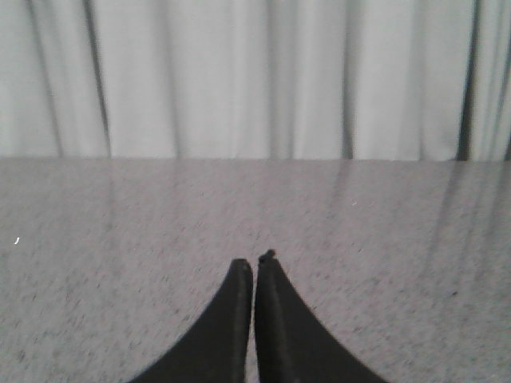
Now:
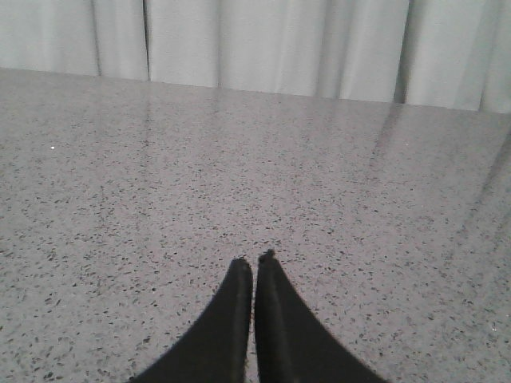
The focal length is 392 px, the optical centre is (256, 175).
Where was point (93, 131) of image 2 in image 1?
[57, 218]
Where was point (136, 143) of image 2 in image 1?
[101, 226]
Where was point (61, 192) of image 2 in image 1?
[29, 290]
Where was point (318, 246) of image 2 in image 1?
hidden
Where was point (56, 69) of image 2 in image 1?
[16, 153]
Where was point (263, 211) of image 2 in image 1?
hidden
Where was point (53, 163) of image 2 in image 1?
[18, 259]
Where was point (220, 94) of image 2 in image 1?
[181, 164]
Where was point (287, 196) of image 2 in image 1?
hidden
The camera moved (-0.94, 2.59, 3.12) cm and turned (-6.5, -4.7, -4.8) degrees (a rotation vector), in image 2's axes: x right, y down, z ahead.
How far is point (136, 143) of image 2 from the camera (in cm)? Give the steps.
Match in image 1: (101, 226)
Lens distortion: small
With the camera's turn undone = (101, 226) rotated by (6.5, 4.7, 4.8) degrees = (136, 169)
Shift in y = 169 − 143 = 26 px
Pixels from centre = 169 − 175 = -6 px
Depth = (focal length × move down − pixels from centre × move ahead) ÷ shift = (392 × 2.59 − (-6) × 3.12) ÷ 26 = (1015.28 − (-18.72)) ÷ 26 = 1034 ÷ 26 = 39.8 cm
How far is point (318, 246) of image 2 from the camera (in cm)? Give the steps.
Match in image 1: hidden, so can't triangulate
Depth ≈ 27.1 cm
